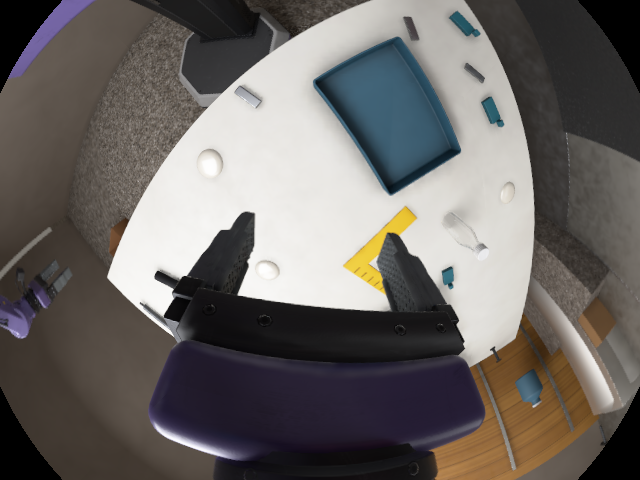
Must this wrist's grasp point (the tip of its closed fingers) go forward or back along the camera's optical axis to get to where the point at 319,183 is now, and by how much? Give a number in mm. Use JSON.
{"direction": "forward", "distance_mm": 202}

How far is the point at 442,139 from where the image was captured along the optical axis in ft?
1.003

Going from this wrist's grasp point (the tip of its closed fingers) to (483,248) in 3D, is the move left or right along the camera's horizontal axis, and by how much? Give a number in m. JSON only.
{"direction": "right", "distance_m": 0.268}

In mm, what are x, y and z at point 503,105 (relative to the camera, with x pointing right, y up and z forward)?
(377, 276, 254)

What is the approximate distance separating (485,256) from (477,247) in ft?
0.077

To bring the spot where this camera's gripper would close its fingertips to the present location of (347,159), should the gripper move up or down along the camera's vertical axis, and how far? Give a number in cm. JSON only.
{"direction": "up", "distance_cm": 13.3}

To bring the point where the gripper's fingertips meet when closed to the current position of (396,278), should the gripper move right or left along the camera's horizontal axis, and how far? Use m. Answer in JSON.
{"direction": "right", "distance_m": 0.047}

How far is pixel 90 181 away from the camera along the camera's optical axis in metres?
0.967

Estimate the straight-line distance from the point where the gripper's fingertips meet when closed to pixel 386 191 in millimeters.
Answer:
222

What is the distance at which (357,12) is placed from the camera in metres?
0.195

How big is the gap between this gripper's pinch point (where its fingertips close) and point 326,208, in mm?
233

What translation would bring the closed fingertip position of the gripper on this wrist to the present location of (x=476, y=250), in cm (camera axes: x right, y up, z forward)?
(26.1, -1.8, 13.4)

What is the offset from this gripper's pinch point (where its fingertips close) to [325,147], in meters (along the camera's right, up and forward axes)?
(0.009, 0.150, 0.170)

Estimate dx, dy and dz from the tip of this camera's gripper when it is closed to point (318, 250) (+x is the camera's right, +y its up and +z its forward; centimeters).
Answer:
(-0.3, -2.2, 27.2)

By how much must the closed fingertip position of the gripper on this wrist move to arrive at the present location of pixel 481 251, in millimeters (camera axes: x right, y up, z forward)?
(264, -20, 123)

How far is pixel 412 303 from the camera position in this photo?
100mm

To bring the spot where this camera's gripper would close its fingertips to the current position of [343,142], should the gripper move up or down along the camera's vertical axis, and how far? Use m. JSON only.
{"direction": "up", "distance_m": 0.158}

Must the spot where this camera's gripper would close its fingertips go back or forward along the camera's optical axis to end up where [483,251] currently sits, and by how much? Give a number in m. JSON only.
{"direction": "forward", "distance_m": 0.123}

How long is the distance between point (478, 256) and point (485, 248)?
18 millimetres

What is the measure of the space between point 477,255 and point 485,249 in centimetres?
1.8
